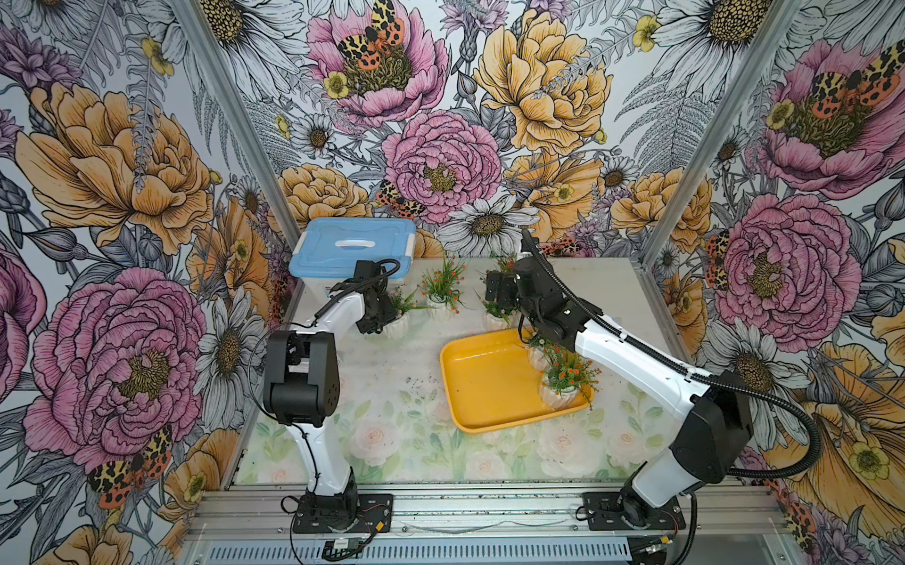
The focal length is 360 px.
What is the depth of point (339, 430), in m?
0.87
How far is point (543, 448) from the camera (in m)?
0.85
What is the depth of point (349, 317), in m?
0.65
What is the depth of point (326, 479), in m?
0.62
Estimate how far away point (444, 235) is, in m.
1.21
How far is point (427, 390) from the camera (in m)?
0.94
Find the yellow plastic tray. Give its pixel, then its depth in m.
(490, 382), 0.947 m
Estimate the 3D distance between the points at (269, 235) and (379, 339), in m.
0.45
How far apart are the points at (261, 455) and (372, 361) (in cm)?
32.8
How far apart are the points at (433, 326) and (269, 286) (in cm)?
49.5
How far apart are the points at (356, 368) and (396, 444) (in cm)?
23.9
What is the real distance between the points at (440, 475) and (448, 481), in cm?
2.5
